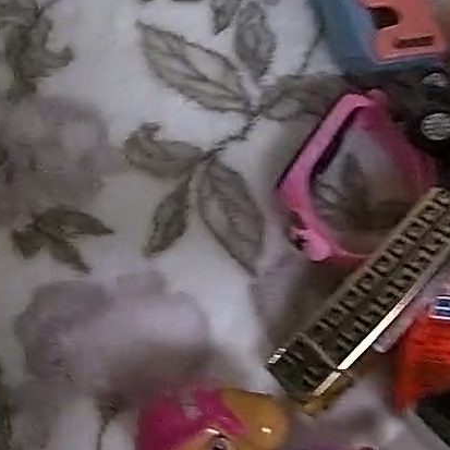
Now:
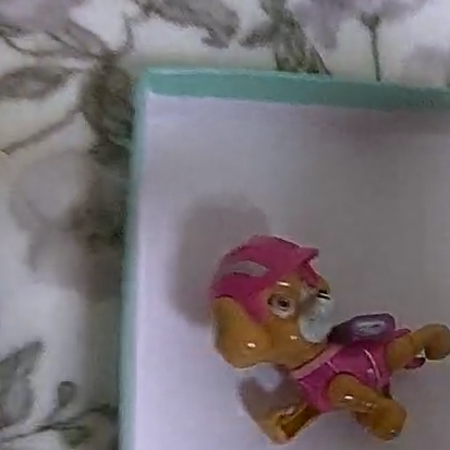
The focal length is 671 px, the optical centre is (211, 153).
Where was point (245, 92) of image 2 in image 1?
out of view
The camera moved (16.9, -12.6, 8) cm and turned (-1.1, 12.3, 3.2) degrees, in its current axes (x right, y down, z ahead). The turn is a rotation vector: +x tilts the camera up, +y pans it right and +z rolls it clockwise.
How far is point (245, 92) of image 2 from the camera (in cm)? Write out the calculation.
In image 1: out of view, so can't triangulate
Depth by eye ≈ 24.4 cm
